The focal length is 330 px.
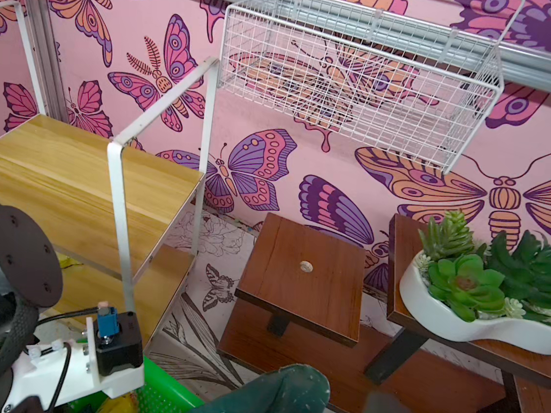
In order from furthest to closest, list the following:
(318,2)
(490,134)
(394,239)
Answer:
(490,134) → (318,2) → (394,239)

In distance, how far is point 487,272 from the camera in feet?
1.037

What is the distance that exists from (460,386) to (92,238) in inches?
23.15

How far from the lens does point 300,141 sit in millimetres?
614

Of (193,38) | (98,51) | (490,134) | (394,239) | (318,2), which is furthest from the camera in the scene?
(98,51)

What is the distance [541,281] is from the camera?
0.322 meters

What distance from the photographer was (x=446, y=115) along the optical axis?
20.92 inches

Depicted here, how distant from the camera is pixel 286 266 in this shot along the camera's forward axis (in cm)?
44.5

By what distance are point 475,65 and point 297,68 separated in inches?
8.72

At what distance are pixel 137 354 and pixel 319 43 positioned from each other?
1.546 ft

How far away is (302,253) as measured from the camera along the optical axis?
1.544ft

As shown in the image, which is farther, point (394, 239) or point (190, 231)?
point (190, 231)

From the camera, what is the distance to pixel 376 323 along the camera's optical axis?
2.068 ft

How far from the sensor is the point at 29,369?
181 mm

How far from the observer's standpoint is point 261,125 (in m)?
0.621

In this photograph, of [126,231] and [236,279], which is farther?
[236,279]

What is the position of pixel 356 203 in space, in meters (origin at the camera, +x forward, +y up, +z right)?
(0.639, 0.004, 0.138)

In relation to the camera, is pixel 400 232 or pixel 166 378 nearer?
pixel 166 378

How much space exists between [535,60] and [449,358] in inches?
16.74

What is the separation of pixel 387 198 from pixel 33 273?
0.564m

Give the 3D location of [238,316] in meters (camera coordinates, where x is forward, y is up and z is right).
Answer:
(0.540, -0.171, -0.064)

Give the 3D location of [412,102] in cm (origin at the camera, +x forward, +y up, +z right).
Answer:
(53.0, 13.6, 18.6)

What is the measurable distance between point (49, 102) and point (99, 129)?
132 mm
